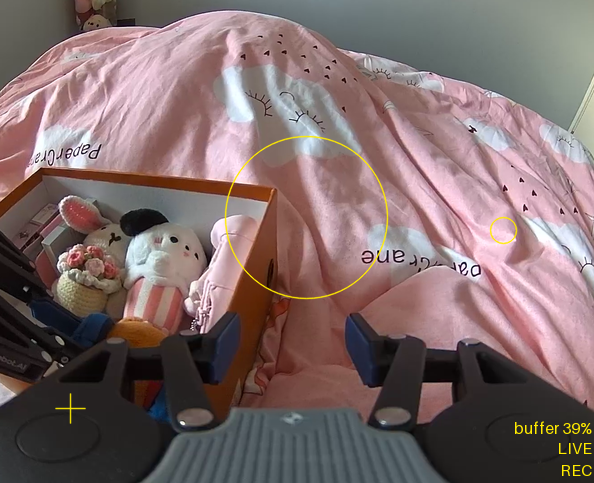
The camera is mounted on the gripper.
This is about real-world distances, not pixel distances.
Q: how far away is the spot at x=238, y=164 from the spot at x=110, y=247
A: 18.0 cm
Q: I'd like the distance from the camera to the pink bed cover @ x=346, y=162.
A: 45.6 cm
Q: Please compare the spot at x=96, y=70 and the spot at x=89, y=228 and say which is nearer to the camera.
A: The spot at x=89, y=228
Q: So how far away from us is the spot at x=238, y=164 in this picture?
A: 39.6 cm
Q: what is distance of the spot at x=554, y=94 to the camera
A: 156.9 cm
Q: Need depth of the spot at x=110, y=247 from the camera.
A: 30.1 cm
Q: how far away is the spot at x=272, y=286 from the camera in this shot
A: 32.2 cm
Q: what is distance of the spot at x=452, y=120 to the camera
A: 68.8 cm
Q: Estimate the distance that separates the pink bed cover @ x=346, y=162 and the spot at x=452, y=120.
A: 41.0 cm
